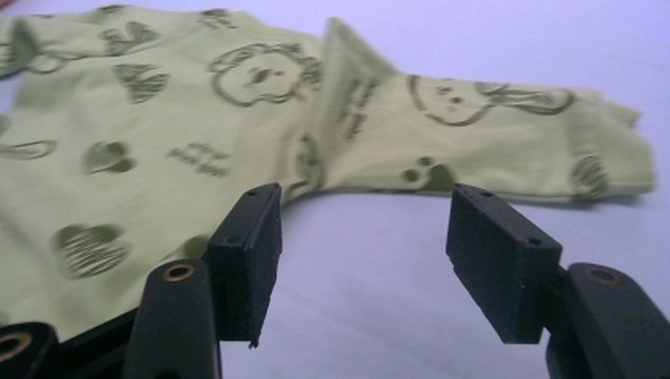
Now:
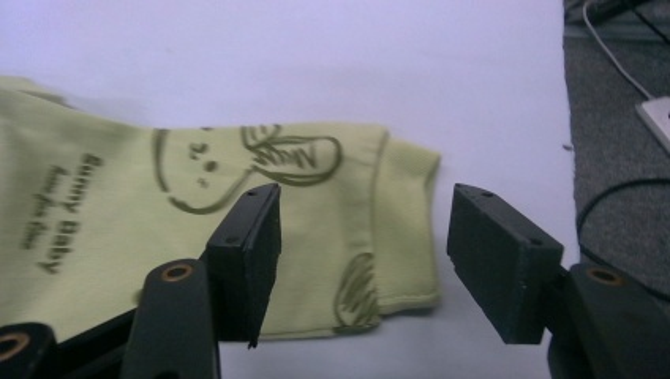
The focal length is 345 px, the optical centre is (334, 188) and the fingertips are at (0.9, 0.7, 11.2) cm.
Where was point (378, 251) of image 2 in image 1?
[604, 154]
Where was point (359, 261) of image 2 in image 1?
[587, 160]
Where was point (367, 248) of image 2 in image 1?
[593, 153]
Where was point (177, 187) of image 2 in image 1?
[431, 108]
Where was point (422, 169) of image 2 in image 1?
[625, 119]
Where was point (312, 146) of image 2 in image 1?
[546, 92]
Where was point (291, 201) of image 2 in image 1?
[527, 124]
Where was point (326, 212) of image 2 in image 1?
[556, 132]
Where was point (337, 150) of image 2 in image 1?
[569, 95]
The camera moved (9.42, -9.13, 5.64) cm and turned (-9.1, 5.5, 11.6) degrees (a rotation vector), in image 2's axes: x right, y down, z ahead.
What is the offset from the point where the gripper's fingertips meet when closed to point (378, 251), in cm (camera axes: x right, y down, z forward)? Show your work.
In image 1: (604, 154)
Lens distortion: small
Corrected for the turn = (604, 154) rotated by (9.1, -5.5, -11.6) degrees = (547, 52)
Parallax in y = 52 - 251 = -199 px
Pixels from centre = 52 - 188 = -136 px
Depth = (focal length * move down - pixels from centre * move ahead) / parallax = (345 * (-9.13) - (-136) * 5.64) / (-199) = (-3149.85 - (-767.04)) / (-199) = -2382.81 / (-199) = 12.0 cm
Right of the camera = (x - centre x) * depth / focal length = (378 - 334) * 12.0 / 345 = 1.5 cm
Down from the camera = (y - centre y) * depth / focal length = (251 - 188) * 12.0 / 345 = 2.2 cm
Offset = (right, down, depth) - fingertips = (1.5, 2.2, 12.0) - (0.9, 0.7, 11.2) = (0.6, 1.5, 0.8) cm
Between the fingers? maybe
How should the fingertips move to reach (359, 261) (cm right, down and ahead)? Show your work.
In image 1: (587, 160)
Lens distortion: small
Corrected for the turn = (587, 160) rotated by (9.1, -5.5, -11.6) degrees = (532, 61)
Parallax in y = 61 - 261 = -200 px
Pixels from centre = 61 - 188 = -127 px
Depth = (focal length * move down - pixels from centre * move ahead) / parallax = (345 * (-9.13) - (-127) * 5.64) / (-200) = (-3149.85 - (-716.28)) / (-200) = -2433.57 / (-200) = 12.2 cm
Right of the camera = (x - centre x) * depth / focal length = (359 - 334) * 12.2 / 345 = 0.9 cm
Down from the camera = (y - centre y) * depth / focal length = (261 - 188) * 12.2 / 345 = 2.6 cm
Offset = (right, down, depth) - fingertips = (0.9, 2.6, 12.2) - (0.9, 0.7, 11.2) = (0.0, 1.9, 1.0) cm
Between the fingers? no
